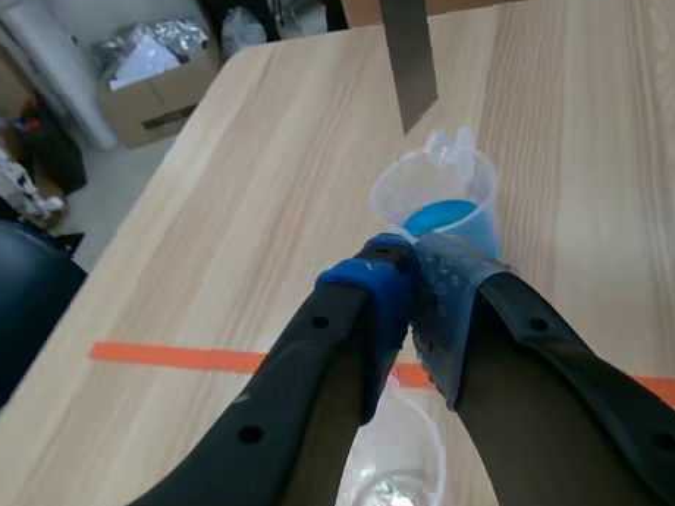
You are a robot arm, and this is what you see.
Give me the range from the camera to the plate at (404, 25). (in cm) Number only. 33.2
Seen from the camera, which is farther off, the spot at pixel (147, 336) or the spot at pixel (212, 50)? spot at pixel (212, 50)
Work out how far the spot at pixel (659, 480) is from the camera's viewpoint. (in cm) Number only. 5.9
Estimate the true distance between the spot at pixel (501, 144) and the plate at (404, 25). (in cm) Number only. 25.9
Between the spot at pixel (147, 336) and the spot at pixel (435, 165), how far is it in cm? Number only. 30.5
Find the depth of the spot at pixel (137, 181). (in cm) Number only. 220.9
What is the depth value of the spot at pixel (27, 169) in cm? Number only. 216.5
